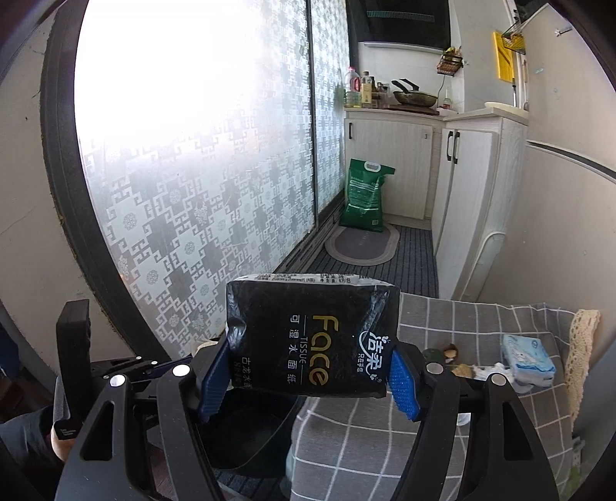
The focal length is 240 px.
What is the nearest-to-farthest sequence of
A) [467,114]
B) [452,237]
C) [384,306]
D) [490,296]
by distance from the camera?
1. [384,306]
2. [490,296]
3. [467,114]
4. [452,237]

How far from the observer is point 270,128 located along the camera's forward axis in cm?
63.3

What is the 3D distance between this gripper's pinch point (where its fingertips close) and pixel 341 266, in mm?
985

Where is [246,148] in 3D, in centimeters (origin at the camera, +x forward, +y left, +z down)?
(56.2, 16.2, -29.7)

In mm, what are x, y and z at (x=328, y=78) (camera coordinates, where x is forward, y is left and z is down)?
(1017, -115, -998)

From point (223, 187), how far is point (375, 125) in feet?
3.505

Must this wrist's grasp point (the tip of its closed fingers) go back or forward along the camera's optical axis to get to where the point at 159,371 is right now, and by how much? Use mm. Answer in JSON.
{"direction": "forward", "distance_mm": 67}

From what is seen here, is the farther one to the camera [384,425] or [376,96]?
[376,96]

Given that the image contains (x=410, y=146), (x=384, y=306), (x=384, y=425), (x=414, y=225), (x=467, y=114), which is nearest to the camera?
(x=384, y=306)

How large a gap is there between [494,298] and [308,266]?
805mm

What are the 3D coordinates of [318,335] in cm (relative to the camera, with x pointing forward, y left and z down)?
(9.1, -0.4, 3.0)

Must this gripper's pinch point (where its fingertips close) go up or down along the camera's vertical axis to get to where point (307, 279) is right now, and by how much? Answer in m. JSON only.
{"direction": "up", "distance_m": 0.028}

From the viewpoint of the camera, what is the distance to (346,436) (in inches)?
5.19

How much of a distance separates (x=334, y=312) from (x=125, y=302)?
0.397 m

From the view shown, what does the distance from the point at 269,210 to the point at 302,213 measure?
0.266 meters

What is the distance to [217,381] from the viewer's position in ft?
0.259

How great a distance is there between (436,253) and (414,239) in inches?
10.96

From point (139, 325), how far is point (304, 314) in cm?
41.5

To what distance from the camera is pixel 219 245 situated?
0.554 m

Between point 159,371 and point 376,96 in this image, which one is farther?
point 376,96

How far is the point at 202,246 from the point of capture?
19.58 inches

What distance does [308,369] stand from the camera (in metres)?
0.091

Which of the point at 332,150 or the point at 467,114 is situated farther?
the point at 332,150

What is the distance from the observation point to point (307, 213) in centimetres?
103.6

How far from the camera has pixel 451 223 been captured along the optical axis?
791 mm

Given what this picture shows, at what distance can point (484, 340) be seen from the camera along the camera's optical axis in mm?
197

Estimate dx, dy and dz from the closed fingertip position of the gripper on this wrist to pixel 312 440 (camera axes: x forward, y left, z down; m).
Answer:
(0.002, -0.002, 0.091)
